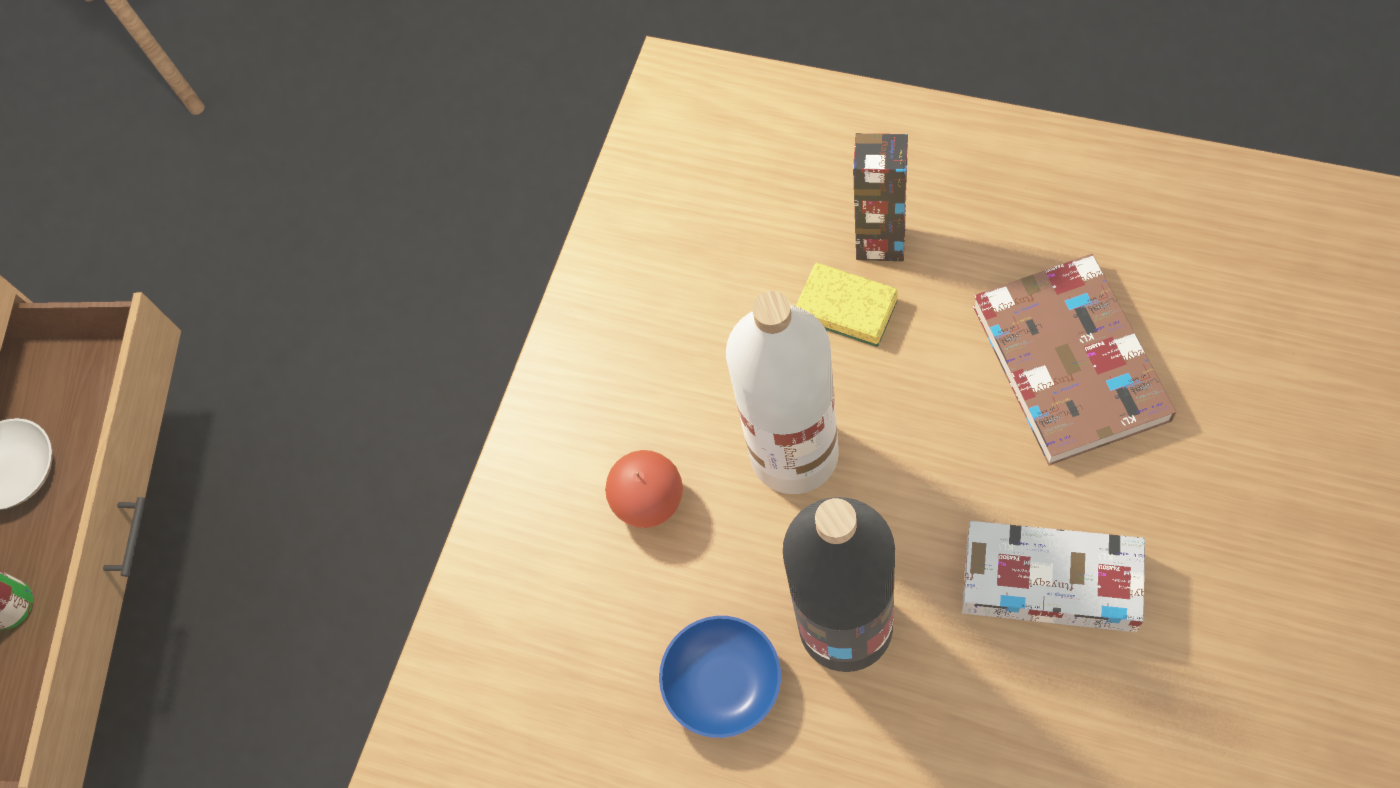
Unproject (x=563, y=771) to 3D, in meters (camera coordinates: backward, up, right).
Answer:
(-1.283, -0.346, -0.125)

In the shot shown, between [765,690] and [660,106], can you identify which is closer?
[765,690]

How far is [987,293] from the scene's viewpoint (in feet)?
4.595

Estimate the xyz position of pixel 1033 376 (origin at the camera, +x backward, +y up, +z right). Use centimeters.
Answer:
(-135.9, 1.7, 32.4)

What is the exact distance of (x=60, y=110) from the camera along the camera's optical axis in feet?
8.427

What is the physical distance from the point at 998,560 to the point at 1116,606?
10.9cm

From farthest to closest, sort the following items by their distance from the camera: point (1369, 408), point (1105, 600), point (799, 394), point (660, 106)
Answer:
point (660, 106) → point (1369, 408) → point (1105, 600) → point (799, 394)

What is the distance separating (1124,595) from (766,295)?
0.439 metres

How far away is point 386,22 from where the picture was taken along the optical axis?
256.1 cm

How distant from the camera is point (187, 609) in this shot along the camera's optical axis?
84.27 inches

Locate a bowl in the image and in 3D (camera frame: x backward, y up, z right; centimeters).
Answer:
[720, 676], at (-129.7, -26.2, 1.9)

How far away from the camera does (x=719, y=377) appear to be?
1.425 meters

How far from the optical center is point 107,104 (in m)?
2.561

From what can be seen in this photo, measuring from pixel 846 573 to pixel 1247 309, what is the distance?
1.922 ft

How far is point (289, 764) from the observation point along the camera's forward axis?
202.4 cm

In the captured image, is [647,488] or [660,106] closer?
[647,488]

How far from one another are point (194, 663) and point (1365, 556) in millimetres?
1618

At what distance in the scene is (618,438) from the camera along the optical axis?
4.630ft
